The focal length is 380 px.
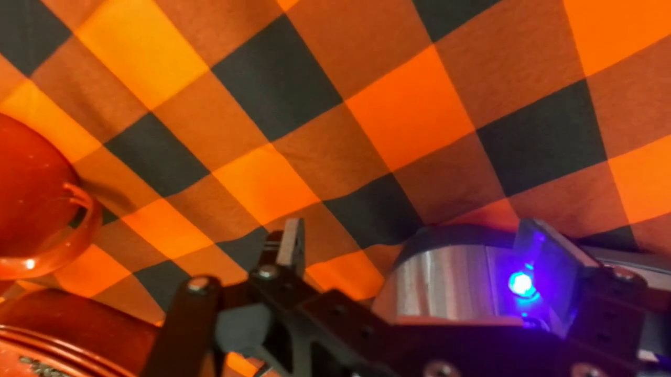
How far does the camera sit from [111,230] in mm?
239

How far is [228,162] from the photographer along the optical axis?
18.7 cm

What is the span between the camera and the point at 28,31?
16.1 cm

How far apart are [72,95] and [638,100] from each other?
23.2 cm

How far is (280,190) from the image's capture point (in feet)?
0.631

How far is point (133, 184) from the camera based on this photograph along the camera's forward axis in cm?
20.8

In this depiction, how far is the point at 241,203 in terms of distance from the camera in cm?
20.3

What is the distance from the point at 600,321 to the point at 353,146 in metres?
0.108

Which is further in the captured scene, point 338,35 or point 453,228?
point 453,228

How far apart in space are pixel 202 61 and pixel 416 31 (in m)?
0.085

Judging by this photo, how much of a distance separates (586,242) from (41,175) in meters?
0.265

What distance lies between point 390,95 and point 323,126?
0.032 meters

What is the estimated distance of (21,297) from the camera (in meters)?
0.260

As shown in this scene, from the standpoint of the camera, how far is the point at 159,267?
0.835ft

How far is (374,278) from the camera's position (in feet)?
0.724

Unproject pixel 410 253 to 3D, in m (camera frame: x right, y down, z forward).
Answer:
(0.035, 0.030, 0.180)

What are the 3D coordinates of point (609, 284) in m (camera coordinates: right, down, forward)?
(0.079, 0.027, 0.111)

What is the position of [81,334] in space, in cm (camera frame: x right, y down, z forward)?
(-15.8, 9.0, 23.8)

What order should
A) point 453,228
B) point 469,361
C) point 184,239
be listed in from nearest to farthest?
point 469,361, point 453,228, point 184,239

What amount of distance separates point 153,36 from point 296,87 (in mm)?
60

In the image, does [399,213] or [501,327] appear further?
[399,213]

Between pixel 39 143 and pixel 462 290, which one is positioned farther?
pixel 39 143

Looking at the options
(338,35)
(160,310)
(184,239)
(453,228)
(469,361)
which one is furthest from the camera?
(160,310)
